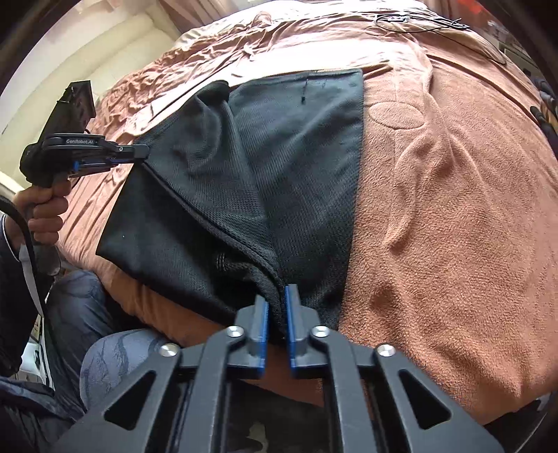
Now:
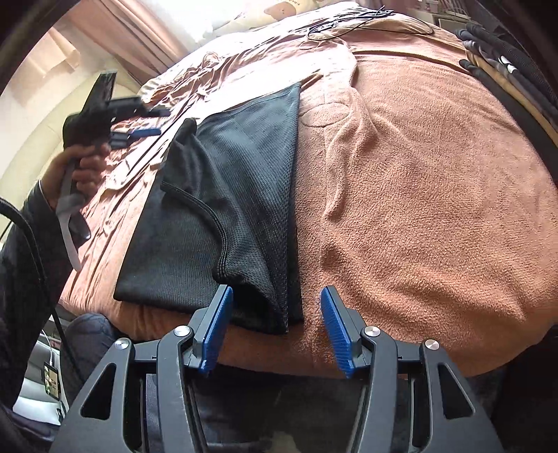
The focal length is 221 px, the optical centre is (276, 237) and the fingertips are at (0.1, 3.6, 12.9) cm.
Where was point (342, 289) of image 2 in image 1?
[385, 336]
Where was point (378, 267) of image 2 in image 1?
[427, 321]
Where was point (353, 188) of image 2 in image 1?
[421, 219]
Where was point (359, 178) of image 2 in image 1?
[428, 208]
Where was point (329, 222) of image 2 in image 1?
[390, 254]
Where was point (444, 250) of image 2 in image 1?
[488, 318]
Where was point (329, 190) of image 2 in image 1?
[394, 211]
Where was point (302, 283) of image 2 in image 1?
[343, 316]
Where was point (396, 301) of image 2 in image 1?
[433, 362]
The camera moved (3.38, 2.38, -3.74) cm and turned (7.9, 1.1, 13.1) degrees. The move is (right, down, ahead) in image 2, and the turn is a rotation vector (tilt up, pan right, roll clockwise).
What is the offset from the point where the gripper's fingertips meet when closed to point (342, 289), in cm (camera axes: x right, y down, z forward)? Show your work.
Same point in image 1: (385, 336)
Lens distortion: too large to triangulate
Estimated depth ≈ 14.5 cm
Right of the camera ≈ 4.5 cm
Down from the camera ≈ 3.6 cm
From the fingertips = (right, down, depth) − fingertips = (4.5, 3.6, 14.5) − (0.1, 3.6, 12.9) = (4.4, 0.0, 1.6) cm
Would closing now pinch that exact spot? no
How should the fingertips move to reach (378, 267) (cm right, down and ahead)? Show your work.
Same point in image 1: (427, 321)
Lens distortion: too large to triangulate
Estimated depth ≈ 14.0 cm
Right of the camera ≈ 7.0 cm
Down from the camera ≈ 2.1 cm
From the fingertips = (right, down, depth) − fingertips = (7.0, 2.1, 14.0) − (0.1, 3.6, 12.9) = (6.9, -1.5, 1.1) cm
Would closing now pinch that exact spot? no
